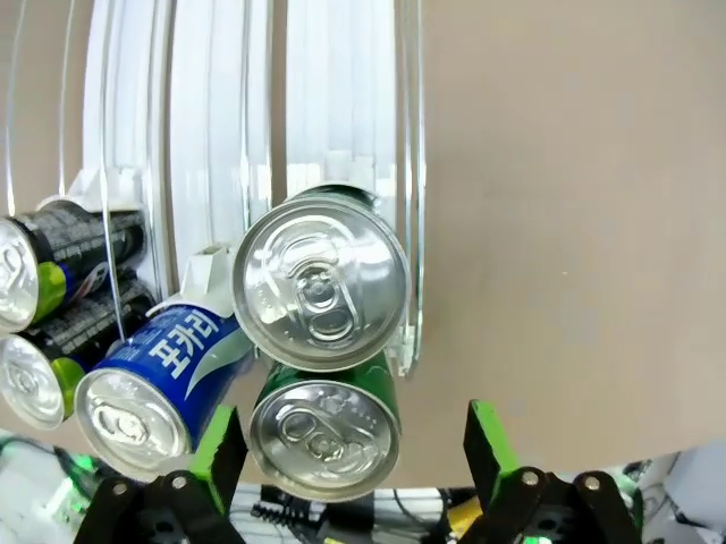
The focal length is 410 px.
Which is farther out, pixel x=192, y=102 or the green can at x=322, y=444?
Pixel x=192, y=102.

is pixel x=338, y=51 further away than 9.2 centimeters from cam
Yes.

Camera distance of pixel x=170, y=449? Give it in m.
0.128 meters.

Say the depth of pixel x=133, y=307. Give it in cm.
22.1 centimeters.

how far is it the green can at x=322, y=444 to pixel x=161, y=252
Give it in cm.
18.0 centimeters.

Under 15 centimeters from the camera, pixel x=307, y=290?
Yes.

